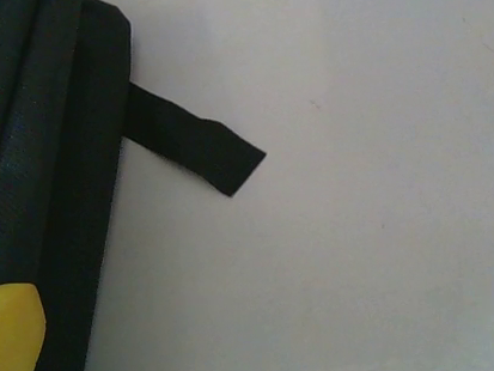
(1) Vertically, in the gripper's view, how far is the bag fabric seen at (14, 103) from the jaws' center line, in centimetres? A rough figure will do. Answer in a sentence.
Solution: In the wrist view, the vertical jog that puts the tool tip in line with the bag fabric seen at (14, 103) is 2 cm up.
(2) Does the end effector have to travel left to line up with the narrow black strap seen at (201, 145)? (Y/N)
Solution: Y
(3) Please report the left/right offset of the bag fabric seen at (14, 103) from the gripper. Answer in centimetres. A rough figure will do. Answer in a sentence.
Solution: The sideways correction needed to align the end effector with the bag fabric seen at (14, 103) is 8 cm to the left.
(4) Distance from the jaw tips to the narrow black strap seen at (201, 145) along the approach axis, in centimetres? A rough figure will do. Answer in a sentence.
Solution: Measured along the approach axis, the fingertips are short of the narrow black strap seen at (201, 145) by 12 cm.
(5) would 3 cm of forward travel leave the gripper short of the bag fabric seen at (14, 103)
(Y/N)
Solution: Y
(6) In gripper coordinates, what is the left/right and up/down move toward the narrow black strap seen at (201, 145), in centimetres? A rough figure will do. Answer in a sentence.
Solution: To center the narrow black strap seen at (201, 145) on the tool axis, the gripper moves 3 cm to the left and 2 cm down.
